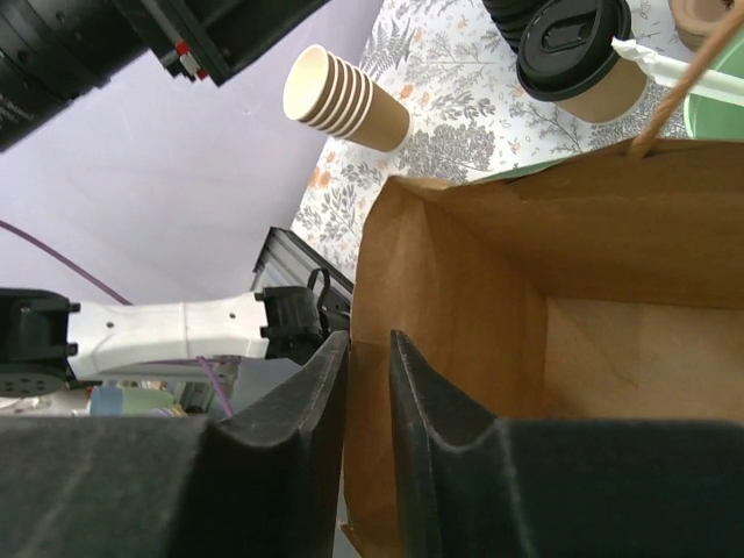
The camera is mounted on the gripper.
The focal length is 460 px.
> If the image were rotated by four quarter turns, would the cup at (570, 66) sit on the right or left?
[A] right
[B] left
A
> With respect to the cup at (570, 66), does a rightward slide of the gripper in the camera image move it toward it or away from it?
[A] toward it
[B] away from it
A
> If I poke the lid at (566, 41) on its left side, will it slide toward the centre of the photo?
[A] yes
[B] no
B
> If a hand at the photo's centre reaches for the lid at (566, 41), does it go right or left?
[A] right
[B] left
A
